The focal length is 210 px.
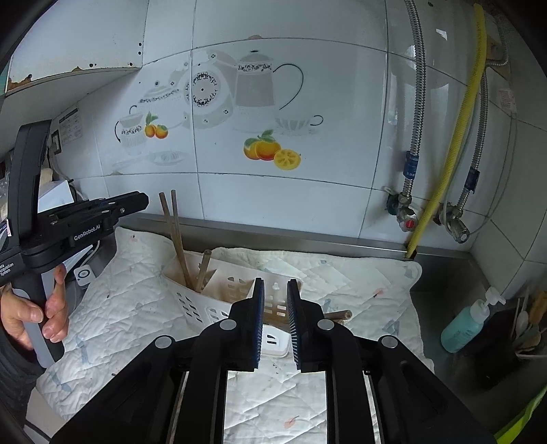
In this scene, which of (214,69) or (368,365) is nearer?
(368,365)

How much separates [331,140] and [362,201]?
0.126m

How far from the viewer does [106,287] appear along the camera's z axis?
1.277 feet

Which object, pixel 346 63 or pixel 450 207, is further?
pixel 450 207

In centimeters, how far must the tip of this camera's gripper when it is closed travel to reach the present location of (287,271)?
30.2

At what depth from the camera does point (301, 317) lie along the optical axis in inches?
3.37

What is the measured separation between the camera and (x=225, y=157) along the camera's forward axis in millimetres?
361

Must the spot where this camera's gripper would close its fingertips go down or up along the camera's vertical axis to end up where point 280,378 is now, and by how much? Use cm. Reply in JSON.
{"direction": "down", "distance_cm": 19.6}

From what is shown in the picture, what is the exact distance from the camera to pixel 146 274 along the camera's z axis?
444 mm

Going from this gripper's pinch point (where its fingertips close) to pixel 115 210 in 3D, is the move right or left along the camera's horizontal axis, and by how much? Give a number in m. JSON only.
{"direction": "left", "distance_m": 0.132}

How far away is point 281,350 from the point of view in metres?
0.299

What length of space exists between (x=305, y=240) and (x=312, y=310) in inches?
12.51

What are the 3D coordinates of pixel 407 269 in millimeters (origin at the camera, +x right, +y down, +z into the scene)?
(284, 79, 373)

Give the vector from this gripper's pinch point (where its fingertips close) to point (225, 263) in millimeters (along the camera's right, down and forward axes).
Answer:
(-71, 10, 173)

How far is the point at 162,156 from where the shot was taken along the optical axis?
37.8 centimetres

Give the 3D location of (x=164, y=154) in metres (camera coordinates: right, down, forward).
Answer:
(-0.224, -0.161, 0.374)

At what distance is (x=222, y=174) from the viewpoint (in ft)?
1.254

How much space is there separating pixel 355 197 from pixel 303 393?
13.63 inches

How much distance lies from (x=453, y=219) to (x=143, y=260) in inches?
28.35

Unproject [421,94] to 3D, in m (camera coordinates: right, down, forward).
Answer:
(0.213, -0.199, 0.196)

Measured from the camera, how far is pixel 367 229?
390 mm

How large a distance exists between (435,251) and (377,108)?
1.064 feet

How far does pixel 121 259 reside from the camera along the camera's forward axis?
47.7 centimetres

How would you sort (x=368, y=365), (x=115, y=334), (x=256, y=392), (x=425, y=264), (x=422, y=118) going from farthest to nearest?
1. (x=425, y=264)
2. (x=115, y=334)
3. (x=256, y=392)
4. (x=422, y=118)
5. (x=368, y=365)

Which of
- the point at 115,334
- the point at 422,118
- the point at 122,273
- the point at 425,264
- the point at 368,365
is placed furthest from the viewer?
the point at 122,273

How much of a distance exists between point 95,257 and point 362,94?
0.799m
